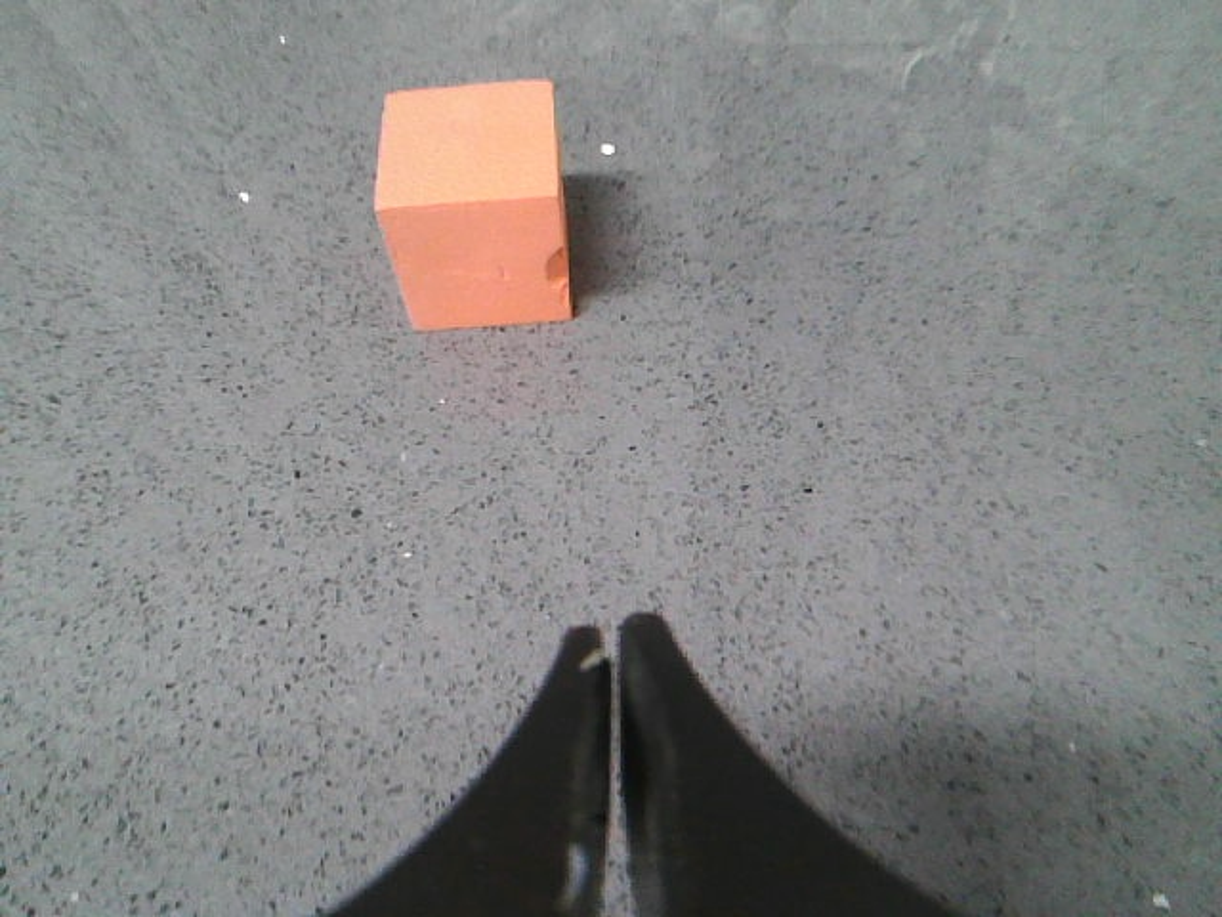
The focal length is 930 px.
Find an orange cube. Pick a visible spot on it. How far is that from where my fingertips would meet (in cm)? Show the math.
Where the fingertips would meet: at (623, 692), depth ≈ 11.7 cm
Orange cube: at (476, 201), depth ≈ 30.0 cm
Ahead = object depth - fingertip depth = 30.0 - 11.7 = 18.3 cm
Right of the fingertips ≈ -4.6 cm
Down from the fingertips ≈ -10.8 cm
Distance = √(ahead² + right² + down²) = √(18.3² + (-4.6)² + (-10.8)²) = 21.7 cm
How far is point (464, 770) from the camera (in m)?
0.263
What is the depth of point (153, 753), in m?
0.270
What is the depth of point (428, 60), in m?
0.445
